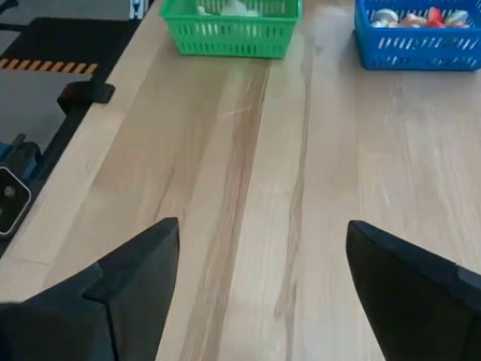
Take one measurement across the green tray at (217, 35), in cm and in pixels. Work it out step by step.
Actual size ~ 14.4 cm
Opposite edges: (163, 18), (299, 18)
Apparent size = 299 - 163 = 136 px
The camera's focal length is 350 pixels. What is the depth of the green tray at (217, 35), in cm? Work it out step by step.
Distance from the camera = focal length * actual size / apparent size = 350 * 14.4 / 136 = 37.1 cm
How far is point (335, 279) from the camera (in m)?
0.253
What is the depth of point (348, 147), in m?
0.325
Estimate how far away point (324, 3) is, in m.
0.477
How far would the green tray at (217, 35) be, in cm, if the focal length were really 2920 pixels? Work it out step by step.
Distance from the camera = focal length * actual size / apparent size = 2920 * 14.4 / 136 = 309.2 cm
